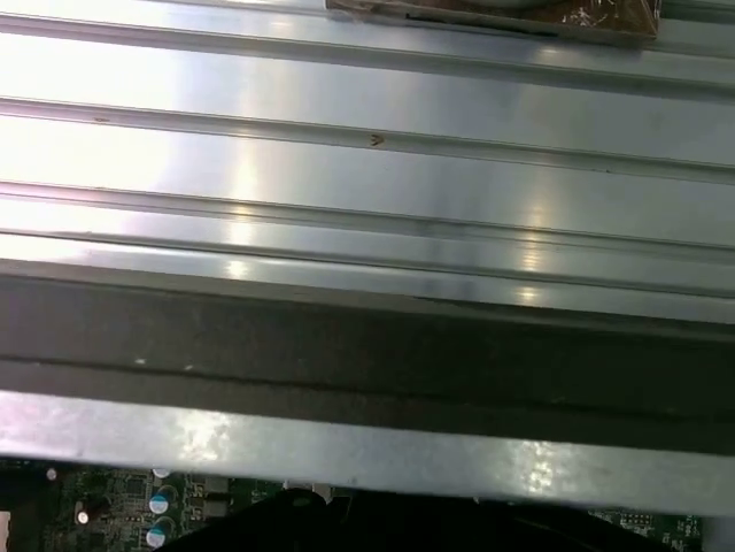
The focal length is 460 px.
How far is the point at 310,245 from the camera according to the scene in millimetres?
227

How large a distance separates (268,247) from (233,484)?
0.11 meters

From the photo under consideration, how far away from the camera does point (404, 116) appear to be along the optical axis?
22.3cm

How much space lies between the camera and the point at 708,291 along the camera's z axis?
235 millimetres

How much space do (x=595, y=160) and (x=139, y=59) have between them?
230 millimetres

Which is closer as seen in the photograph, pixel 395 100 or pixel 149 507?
pixel 149 507

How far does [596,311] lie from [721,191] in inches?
3.48

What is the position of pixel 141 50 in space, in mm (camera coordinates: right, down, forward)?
(-108, -111, 218)

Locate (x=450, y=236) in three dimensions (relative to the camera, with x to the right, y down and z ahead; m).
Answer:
(0.043, -0.023, 0.230)

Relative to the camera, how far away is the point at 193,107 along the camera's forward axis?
0.22m

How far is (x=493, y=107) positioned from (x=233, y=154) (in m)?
0.13

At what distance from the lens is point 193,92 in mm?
219

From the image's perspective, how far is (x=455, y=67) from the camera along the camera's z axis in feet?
0.73

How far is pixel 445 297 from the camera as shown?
9.02 inches

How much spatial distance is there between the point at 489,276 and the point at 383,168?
0.08 m

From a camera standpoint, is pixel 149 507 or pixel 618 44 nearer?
pixel 149 507

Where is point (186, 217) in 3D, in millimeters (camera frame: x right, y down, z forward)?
(-88, -31, 224)

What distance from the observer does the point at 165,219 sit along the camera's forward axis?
0.22m

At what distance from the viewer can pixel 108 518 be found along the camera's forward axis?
19.3 centimetres

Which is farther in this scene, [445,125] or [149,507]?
[445,125]

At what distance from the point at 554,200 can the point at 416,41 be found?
104mm
